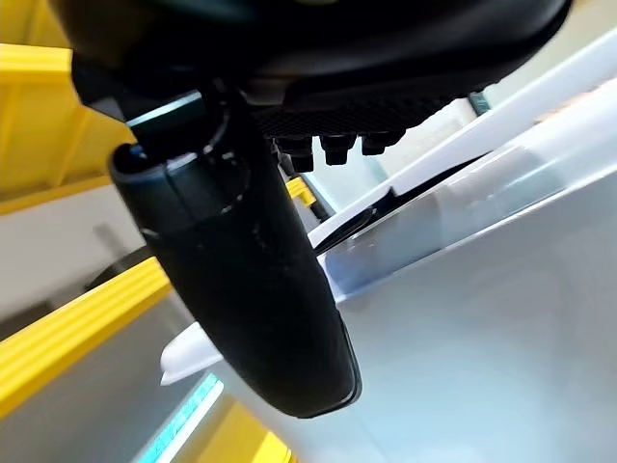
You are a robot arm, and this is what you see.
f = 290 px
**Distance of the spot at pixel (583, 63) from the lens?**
The spot at pixel (583, 63) has a depth from the camera of 34.9cm.

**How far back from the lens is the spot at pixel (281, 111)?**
In this image, the depth of the spot at pixel (281, 111) is roughly 6.5cm.

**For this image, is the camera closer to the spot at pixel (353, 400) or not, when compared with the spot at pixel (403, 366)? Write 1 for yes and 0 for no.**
1

